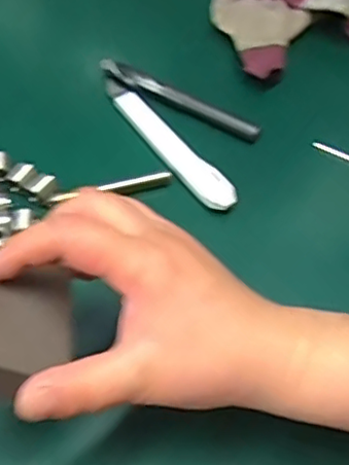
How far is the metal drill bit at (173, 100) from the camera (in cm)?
47.2
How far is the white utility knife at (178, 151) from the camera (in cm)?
45.2
